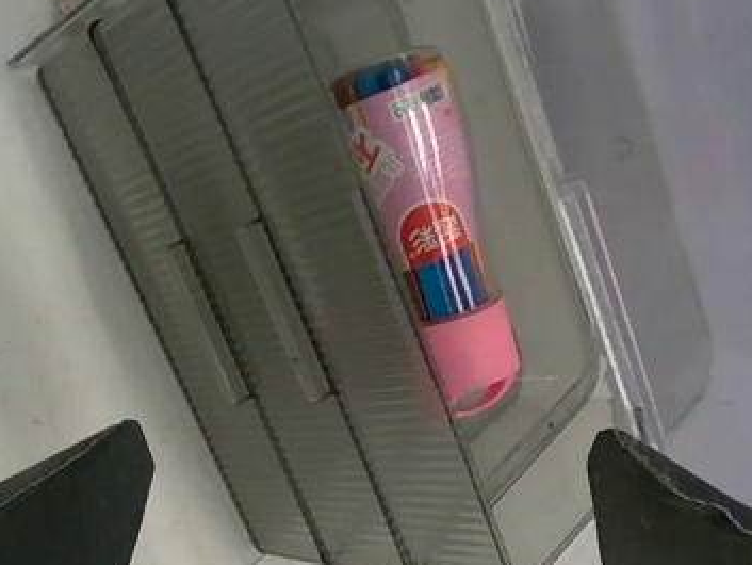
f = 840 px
Should the robot shift its gripper right or left to make more space between the gripper and the smoky drawers @ [256, 320]?
right
Is the direct distance between the pink tube @ [435, 237] and the gripper's fingertips at most 7 cm?
no
Is advancing the gripper 23 cm enough to take its fingertips past the smoky drawers @ [256, 320]?
yes
